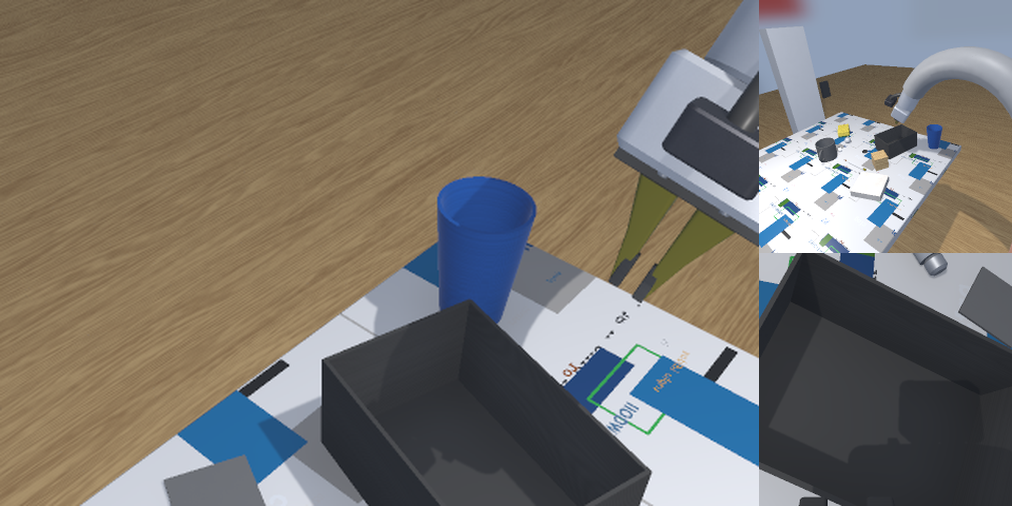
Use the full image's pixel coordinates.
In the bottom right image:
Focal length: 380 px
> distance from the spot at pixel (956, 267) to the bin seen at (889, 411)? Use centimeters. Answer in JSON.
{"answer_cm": 14.2}
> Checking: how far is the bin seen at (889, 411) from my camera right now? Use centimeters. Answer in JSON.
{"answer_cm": 27.2}
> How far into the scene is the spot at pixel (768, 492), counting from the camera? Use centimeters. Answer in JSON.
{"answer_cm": 23.7}
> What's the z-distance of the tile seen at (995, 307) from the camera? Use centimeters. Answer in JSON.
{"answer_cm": 32.4}
